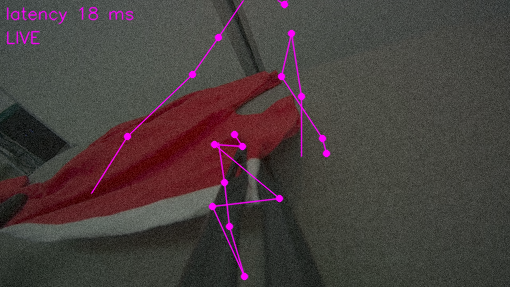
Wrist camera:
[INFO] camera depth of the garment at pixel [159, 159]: 21.2 cm
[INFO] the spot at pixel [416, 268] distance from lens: 9.4 cm
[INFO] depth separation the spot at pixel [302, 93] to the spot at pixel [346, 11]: 22.4 cm
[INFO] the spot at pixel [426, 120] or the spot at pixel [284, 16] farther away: the spot at pixel [284, 16]
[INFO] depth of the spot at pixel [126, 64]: 62.7 cm
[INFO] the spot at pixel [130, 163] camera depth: 20.4 cm
